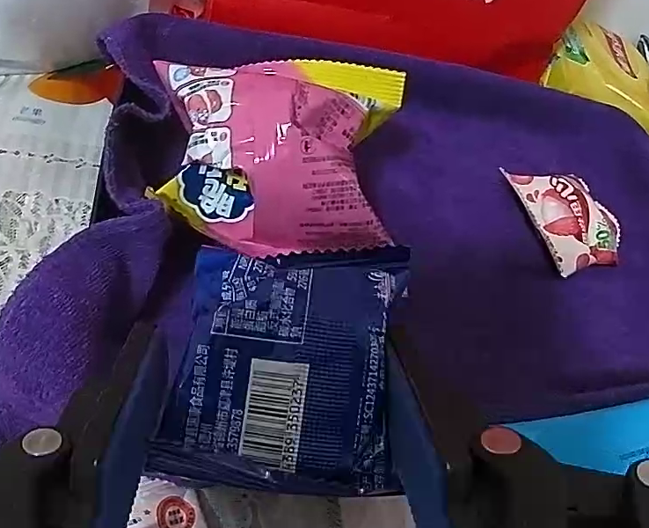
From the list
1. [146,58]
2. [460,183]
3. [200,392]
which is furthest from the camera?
[460,183]

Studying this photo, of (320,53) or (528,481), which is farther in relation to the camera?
(320,53)

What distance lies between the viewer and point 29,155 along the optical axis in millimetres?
217

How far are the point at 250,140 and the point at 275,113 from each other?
13 millimetres

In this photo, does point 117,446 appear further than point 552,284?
No

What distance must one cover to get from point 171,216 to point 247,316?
9.6 cm

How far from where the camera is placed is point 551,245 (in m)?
0.255

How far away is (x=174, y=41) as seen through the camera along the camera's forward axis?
0.247 m

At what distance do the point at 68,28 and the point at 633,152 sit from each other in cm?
35.6

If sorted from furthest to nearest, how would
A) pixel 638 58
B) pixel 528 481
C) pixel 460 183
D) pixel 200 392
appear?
1. pixel 638 58
2. pixel 460 183
3. pixel 200 392
4. pixel 528 481

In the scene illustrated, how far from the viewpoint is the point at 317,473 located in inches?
4.10

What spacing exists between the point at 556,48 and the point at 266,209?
27.2 centimetres

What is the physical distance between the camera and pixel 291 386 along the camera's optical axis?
0.355ft

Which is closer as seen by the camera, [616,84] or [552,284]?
[552,284]

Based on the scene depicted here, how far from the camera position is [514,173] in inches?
11.87

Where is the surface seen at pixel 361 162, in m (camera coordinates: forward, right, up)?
(0.271, 0.019, 0.051)

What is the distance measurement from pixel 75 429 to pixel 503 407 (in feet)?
0.571

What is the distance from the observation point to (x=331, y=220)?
19.5 centimetres

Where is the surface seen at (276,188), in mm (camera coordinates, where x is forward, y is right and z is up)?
(184, -16, 26)

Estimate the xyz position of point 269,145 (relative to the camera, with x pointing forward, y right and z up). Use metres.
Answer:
(0.179, -0.018, 0.040)

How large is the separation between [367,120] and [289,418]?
5.60 inches

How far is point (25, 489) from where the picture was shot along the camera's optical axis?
2.49 inches

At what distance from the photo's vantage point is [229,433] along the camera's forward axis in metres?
0.106
